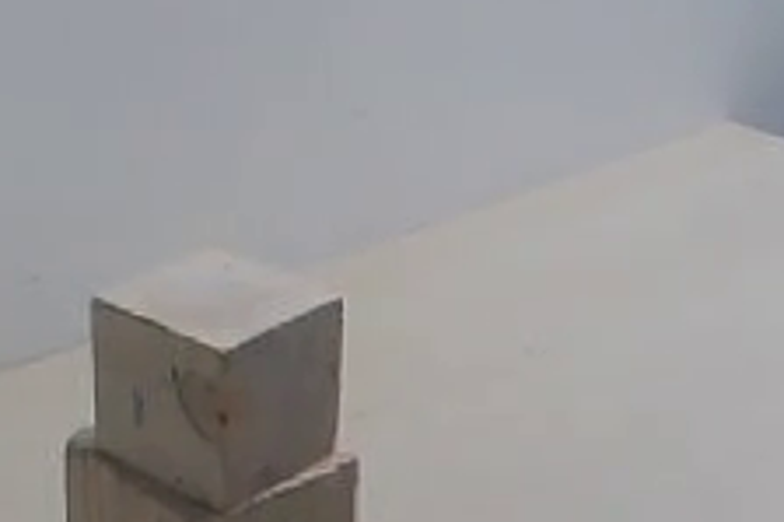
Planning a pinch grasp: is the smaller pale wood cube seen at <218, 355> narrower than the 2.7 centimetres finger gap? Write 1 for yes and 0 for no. 0
